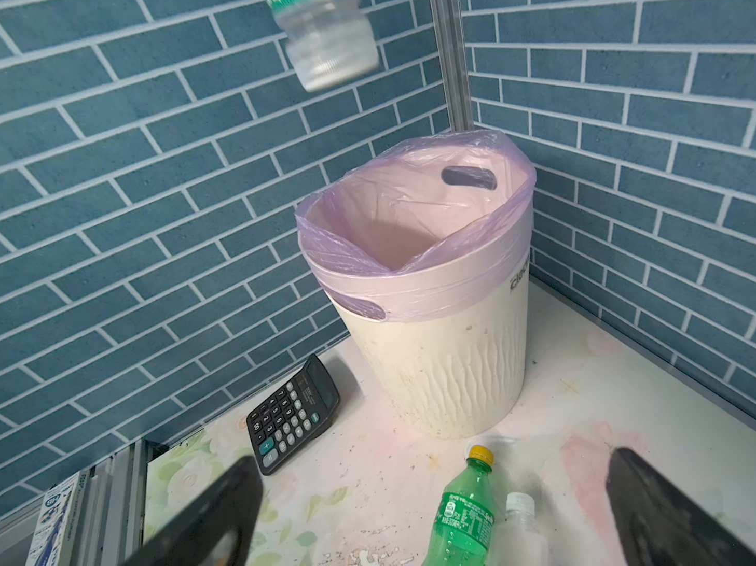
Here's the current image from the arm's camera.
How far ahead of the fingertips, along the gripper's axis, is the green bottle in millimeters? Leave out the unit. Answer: 158
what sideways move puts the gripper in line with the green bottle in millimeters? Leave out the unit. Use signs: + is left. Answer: -39
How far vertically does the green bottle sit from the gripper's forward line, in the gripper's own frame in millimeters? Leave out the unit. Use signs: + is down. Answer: 296
